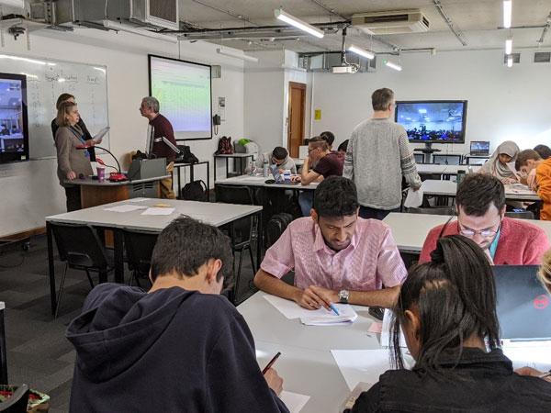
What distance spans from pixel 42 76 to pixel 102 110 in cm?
117

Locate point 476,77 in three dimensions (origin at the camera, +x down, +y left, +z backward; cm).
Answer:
(-298, -462, -1240)

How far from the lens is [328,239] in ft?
7.94

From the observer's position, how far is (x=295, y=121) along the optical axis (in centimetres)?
1338

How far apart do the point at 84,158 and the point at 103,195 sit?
23.3 inches

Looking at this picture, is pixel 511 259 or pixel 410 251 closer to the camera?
pixel 511 259

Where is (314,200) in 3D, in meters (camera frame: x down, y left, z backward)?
(-0.03, -0.18, -2.40)

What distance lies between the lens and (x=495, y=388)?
3.41 feet

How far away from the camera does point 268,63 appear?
11803 mm

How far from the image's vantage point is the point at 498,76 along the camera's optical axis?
1226 cm

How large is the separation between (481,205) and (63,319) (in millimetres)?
3134

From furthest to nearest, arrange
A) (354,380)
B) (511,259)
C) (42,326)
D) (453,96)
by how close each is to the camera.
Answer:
(453,96)
(42,326)
(511,259)
(354,380)

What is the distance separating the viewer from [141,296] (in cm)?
125

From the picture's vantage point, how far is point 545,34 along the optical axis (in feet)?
34.1

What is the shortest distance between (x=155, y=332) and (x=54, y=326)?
10.2 feet

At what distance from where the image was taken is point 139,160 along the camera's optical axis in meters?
5.88

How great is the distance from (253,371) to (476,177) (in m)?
1.58

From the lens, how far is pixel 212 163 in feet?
35.4

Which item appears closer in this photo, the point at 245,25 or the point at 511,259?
the point at 511,259

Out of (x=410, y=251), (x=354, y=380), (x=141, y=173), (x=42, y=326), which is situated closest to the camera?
(x=354, y=380)

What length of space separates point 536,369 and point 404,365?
23.2 inches

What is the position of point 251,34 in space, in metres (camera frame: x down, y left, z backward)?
(-2.93, 0.42, -8.96)

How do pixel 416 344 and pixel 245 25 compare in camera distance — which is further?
pixel 245 25
